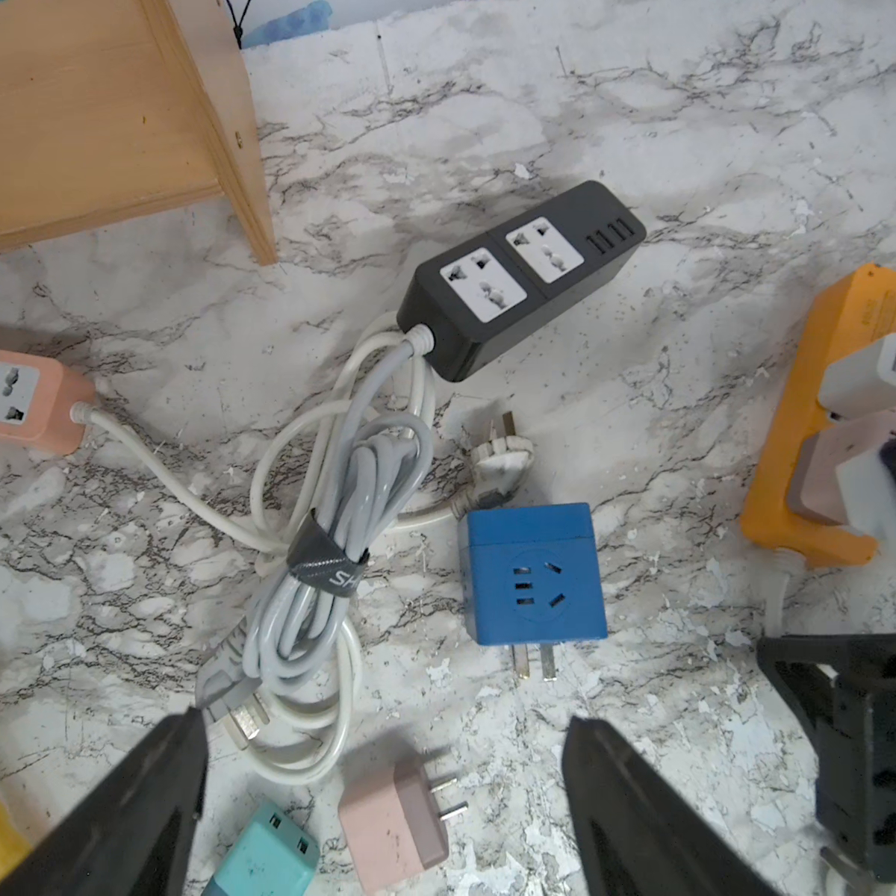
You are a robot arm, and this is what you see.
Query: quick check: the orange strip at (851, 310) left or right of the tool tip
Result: Right.
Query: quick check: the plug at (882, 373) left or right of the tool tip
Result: Right.
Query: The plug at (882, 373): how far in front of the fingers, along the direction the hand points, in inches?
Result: 6.5 in.
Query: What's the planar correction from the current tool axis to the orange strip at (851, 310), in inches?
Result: Right 10.4 in / up 1.2 in.
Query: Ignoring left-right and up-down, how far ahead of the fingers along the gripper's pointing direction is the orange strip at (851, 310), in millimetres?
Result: 221 mm.
